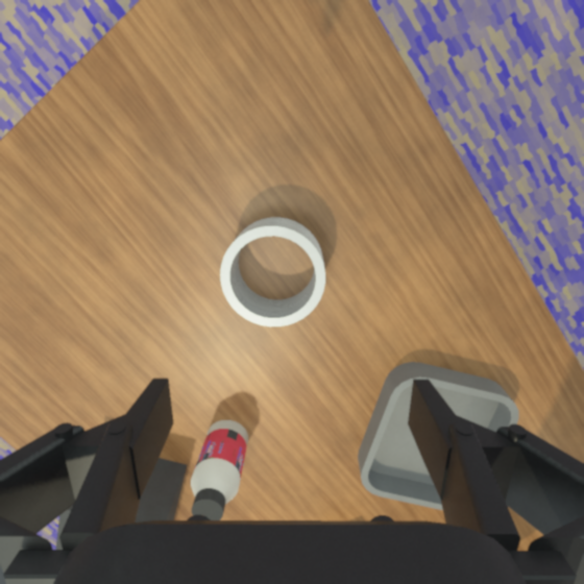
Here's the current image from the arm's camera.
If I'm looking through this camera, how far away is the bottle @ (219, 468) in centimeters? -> 39.0 centimetres.
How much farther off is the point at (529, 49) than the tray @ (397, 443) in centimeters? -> 63.1 centimetres.
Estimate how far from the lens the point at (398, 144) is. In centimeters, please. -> 35.4 centimetres.
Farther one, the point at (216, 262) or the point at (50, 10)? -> The point at (50, 10).
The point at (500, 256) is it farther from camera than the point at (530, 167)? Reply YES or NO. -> NO.
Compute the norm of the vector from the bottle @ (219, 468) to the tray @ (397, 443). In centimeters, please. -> 20.4 centimetres.
